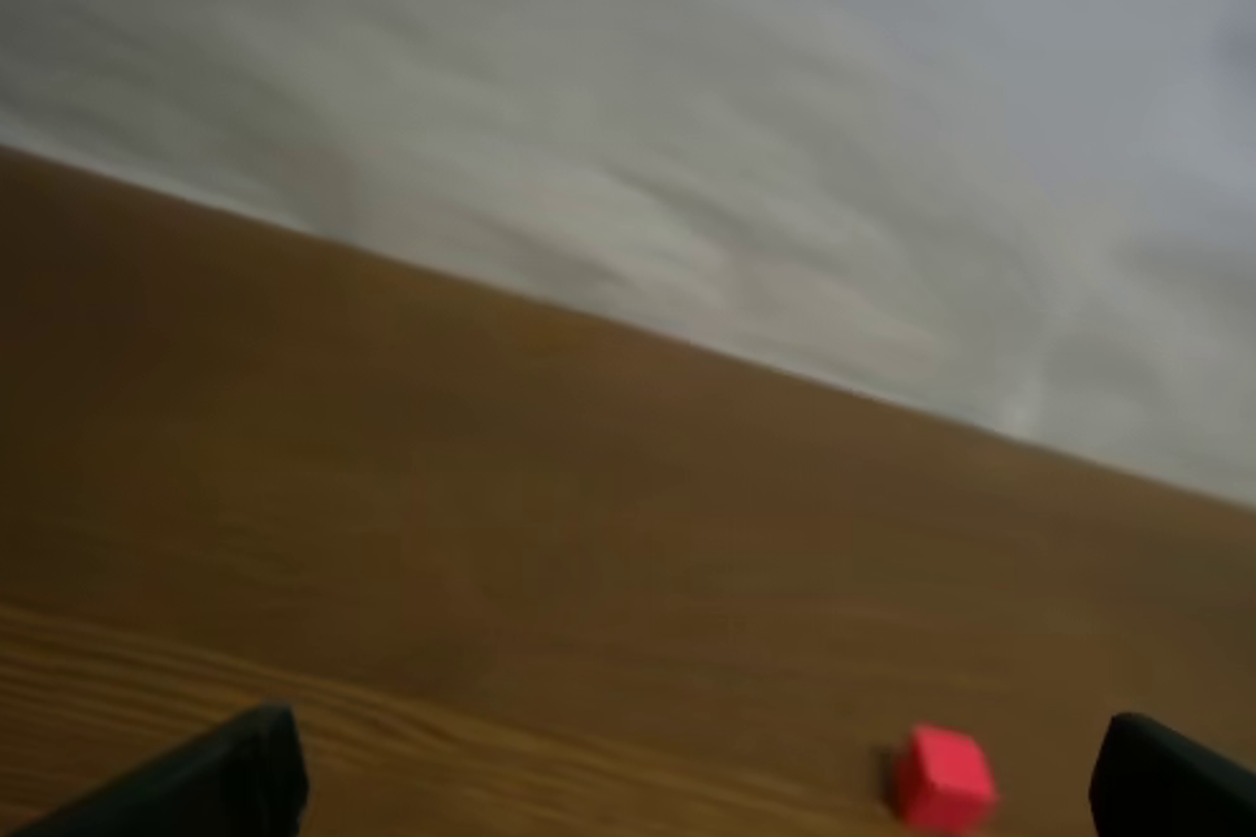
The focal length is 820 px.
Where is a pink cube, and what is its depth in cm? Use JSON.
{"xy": [942, 779], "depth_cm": 30.3}
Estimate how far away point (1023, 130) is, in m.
0.549
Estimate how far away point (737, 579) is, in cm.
41.0
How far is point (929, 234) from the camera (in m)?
0.588
